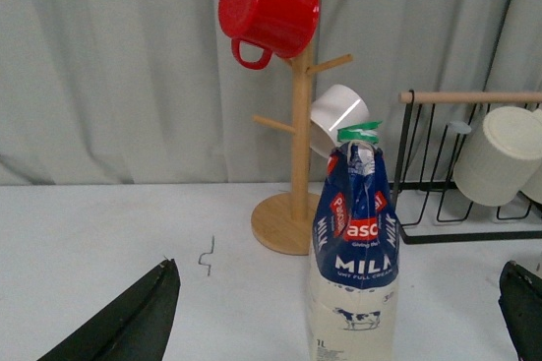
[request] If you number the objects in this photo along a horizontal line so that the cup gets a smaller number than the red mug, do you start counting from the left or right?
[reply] right
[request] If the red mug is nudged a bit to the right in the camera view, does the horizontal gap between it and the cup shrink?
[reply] yes
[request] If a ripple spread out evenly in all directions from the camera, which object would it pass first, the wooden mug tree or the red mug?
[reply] the red mug
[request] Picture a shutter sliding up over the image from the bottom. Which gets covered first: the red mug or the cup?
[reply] the cup
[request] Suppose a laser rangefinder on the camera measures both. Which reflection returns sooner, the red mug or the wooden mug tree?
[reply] the red mug
